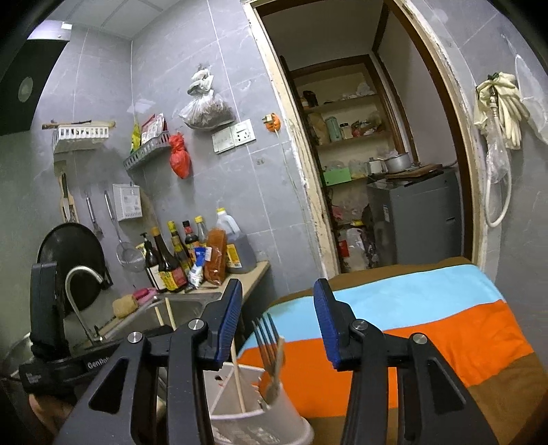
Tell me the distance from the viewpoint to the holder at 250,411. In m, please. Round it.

Close to 0.21 m.

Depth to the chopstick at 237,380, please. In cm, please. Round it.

Roughly 18 cm from the viewpoint.

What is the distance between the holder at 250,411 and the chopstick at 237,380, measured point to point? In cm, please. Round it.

Looks like 9 cm.

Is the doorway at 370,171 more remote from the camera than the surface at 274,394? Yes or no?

Yes

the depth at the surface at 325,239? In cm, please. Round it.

The camera is 77 cm from the surface at 325,239.

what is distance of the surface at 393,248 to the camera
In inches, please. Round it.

Roughly 43 in from the viewpoint.

